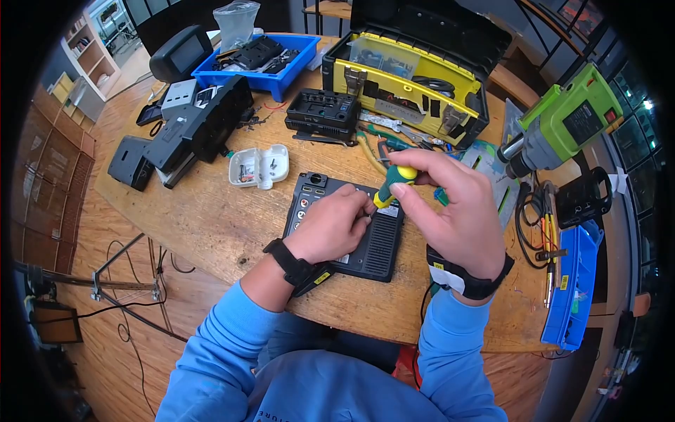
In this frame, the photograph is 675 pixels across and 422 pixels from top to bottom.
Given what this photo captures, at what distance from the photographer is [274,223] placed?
379 mm

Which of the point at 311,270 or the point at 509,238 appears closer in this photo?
the point at 311,270

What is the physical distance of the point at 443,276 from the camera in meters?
0.220

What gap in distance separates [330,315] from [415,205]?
0.250 metres

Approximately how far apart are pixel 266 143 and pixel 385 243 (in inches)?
12.41

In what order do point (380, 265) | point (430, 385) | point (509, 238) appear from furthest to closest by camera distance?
point (509, 238) > point (380, 265) > point (430, 385)

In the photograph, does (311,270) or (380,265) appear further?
(380,265)

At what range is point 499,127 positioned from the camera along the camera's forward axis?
19.06 inches

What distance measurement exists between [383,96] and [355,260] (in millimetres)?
328

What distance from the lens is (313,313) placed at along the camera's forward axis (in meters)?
0.346

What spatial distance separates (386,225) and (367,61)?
35.4 cm

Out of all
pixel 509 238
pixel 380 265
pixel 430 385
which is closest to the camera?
pixel 430 385

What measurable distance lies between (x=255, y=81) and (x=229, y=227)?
325mm

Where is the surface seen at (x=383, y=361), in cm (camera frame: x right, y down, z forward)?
(12.6, 41.3, 51.7)

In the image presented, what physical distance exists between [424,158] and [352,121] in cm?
27.6

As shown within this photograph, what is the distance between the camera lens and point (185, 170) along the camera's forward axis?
0.390 m

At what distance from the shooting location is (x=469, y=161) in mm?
400

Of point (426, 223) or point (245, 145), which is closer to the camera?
point (426, 223)

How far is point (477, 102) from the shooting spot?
380mm

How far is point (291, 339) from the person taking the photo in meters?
0.510

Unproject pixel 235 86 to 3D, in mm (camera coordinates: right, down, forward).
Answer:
(-223, -284, 359)

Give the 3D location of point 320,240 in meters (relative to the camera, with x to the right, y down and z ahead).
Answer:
(-0.024, 0.026, 0.264)

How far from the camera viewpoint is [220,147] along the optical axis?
41.1cm
